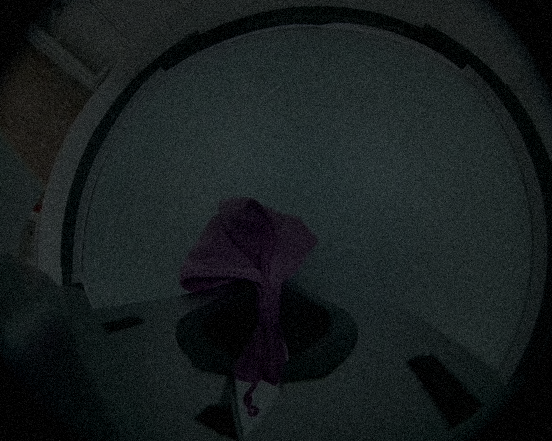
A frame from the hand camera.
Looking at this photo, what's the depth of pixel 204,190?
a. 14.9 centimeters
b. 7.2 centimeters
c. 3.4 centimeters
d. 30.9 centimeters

a

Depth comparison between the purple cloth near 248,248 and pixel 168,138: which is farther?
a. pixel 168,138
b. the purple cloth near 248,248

a

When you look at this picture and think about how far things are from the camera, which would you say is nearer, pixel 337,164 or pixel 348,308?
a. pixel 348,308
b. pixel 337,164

a

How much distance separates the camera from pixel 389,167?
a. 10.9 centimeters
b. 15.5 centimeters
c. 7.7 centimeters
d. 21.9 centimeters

a

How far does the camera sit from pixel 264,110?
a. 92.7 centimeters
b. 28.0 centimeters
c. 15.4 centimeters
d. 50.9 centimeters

c

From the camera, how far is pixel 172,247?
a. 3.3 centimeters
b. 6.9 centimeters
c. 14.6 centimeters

c

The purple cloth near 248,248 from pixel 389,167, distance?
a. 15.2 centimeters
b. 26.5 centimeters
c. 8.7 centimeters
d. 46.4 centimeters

a

